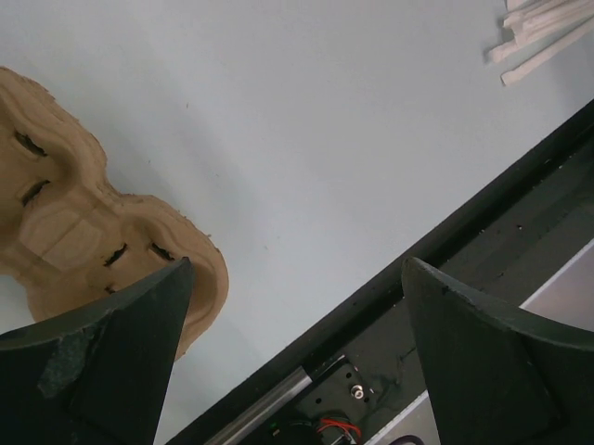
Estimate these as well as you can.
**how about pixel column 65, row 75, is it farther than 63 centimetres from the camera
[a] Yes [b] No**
b

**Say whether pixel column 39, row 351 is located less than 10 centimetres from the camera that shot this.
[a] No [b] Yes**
b

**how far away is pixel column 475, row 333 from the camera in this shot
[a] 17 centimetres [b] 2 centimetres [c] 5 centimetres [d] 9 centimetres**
d

